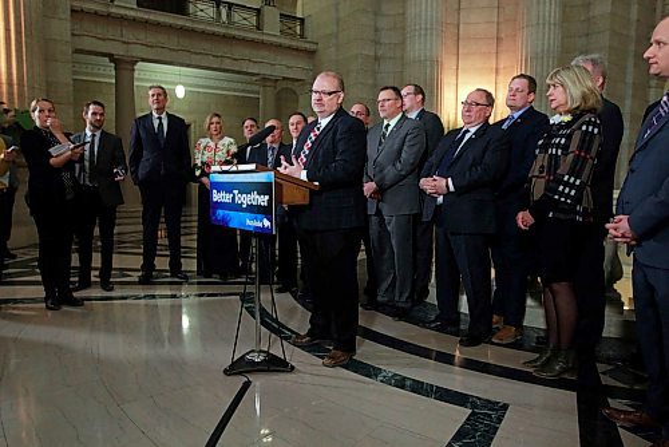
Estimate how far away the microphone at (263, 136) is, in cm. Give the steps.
Edge pixels: (248, 145), (275, 125)
Real size across the line of sight ~ 15.7 cm
Apparent size = sqrt((275 - 248)**2 + (145 - 125)**2) = 34 px
Focal length ~ 520 px
Depth = focal length * real size / apparent size = 520 * 15.7 / 34 = 240.1 cm
